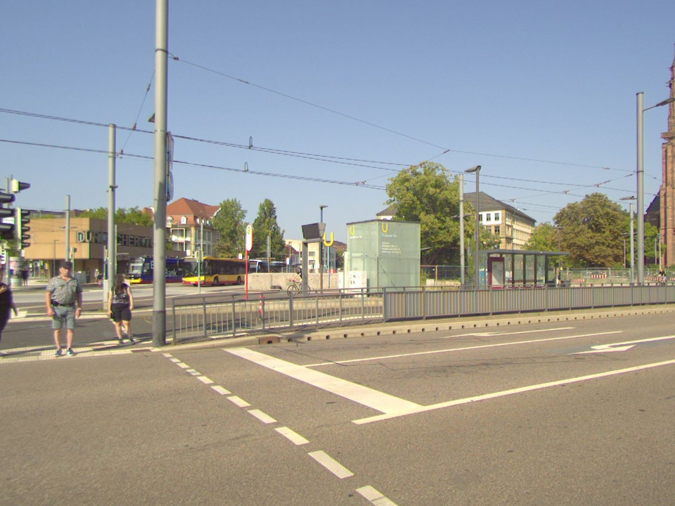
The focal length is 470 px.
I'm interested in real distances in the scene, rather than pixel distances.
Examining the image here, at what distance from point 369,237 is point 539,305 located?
37.2 ft

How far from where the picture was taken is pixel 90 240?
5626 cm

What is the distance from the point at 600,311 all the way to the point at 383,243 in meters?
11.8

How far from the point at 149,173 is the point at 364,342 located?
5.62 m

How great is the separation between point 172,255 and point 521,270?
149 ft

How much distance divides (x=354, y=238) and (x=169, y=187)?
58.4 feet

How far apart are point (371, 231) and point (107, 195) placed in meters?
13.5

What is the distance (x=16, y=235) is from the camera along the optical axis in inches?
634

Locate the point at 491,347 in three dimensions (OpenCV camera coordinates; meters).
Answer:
(2.86, 1.70, 8.71)

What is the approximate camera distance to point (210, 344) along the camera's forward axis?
979 centimetres

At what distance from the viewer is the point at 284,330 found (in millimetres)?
10914

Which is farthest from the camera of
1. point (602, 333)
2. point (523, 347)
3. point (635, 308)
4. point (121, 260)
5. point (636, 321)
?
point (121, 260)

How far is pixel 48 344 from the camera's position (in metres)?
9.87

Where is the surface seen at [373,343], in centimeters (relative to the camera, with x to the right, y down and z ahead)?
(73, 177, 951)

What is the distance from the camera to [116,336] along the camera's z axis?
34.4ft

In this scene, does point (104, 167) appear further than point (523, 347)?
Yes

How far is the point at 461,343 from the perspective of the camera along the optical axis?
374 inches

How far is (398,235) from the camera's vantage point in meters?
27.4

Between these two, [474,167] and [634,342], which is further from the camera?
[474,167]

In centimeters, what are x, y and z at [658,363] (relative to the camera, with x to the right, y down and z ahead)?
(483, 161, 704)

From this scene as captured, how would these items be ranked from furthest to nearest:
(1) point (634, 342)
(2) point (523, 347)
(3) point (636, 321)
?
(3) point (636, 321) → (1) point (634, 342) → (2) point (523, 347)

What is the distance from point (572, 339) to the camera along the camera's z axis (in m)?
9.96

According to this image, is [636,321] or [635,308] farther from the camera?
[635,308]
